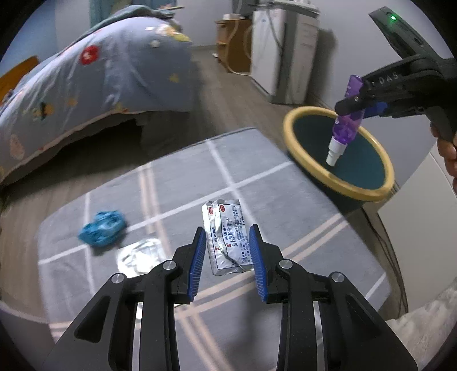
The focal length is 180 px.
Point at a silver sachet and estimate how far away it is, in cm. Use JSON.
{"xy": [227, 242], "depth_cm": 12.0}
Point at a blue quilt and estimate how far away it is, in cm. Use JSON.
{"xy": [130, 63], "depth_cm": 36.7}
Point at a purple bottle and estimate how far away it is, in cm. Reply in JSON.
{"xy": [346, 125], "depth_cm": 16.8}
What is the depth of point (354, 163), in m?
0.38
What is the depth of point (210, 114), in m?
0.80
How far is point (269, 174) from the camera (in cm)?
26.8
